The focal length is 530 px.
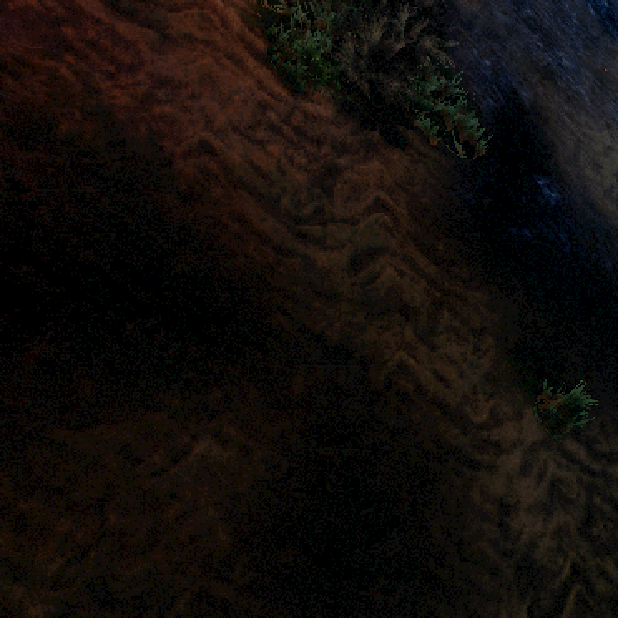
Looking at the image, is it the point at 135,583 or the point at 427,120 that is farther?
the point at 427,120

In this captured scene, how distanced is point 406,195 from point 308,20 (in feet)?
5.59

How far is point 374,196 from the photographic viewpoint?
14.1 ft

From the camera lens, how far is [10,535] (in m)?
2.18

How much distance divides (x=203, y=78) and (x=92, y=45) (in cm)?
73

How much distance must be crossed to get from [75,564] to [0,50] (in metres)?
2.84

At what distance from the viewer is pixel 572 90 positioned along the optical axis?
292 inches

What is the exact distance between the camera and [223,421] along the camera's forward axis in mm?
2881

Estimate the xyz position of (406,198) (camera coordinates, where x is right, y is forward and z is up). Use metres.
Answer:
(0.81, 4.52, 0.87)

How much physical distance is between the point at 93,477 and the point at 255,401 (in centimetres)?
95

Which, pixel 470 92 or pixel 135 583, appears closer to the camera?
pixel 135 583

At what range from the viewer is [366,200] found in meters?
4.27

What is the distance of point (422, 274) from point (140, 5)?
2.73 meters

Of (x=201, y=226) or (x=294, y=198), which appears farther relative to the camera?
(x=294, y=198)

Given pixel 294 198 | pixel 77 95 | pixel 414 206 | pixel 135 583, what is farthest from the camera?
pixel 414 206

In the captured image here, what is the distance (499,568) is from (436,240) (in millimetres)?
2590

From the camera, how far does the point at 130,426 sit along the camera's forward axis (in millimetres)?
2634

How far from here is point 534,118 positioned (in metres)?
6.43

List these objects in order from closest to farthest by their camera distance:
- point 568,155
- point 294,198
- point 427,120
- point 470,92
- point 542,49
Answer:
1. point 294,198
2. point 427,120
3. point 470,92
4. point 568,155
5. point 542,49

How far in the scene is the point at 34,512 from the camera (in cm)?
226

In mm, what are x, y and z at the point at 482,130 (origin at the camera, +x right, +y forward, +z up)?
(1724, 5466, 1710)

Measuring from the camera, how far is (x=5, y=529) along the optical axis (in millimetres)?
2183

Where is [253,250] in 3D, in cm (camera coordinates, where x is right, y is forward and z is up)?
(-35, 354, 35)
